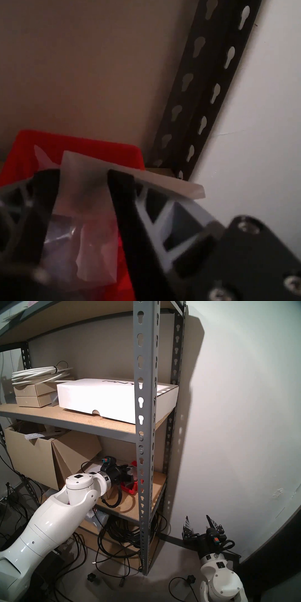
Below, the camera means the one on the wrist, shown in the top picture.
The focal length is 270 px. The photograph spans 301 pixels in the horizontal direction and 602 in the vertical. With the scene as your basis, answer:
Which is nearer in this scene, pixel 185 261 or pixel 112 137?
pixel 185 261

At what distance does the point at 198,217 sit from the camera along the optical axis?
9.5 centimetres

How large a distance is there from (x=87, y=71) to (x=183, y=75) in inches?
3.93

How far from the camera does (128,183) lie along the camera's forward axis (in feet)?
0.373

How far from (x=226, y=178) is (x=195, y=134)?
15.2 cm

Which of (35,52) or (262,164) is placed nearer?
(35,52)

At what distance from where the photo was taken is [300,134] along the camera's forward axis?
0.425 m

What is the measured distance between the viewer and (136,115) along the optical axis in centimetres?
31.2

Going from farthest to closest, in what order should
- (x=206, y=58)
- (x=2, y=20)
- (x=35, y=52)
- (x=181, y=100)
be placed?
(x=181, y=100)
(x=206, y=58)
(x=35, y=52)
(x=2, y=20)

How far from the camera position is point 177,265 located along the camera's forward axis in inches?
3.08

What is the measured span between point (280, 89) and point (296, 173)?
191mm

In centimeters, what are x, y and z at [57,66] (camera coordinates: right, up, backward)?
(-8.8, 8.0, -24.7)

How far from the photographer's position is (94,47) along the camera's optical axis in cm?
24.7

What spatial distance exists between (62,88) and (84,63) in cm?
3.6

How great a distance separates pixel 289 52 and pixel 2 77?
32.6cm

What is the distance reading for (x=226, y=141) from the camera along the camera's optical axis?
38.5cm

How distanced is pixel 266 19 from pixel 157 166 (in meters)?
0.208

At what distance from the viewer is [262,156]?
427 millimetres

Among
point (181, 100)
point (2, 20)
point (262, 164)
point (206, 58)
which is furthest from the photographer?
point (262, 164)

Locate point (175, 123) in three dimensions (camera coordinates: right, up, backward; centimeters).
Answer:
(3.0, 2.9, -31.5)

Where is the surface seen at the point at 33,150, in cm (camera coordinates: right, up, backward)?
(-9.0, -0.3, -20.3)

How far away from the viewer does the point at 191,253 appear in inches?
3.23

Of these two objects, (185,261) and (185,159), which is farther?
(185,159)
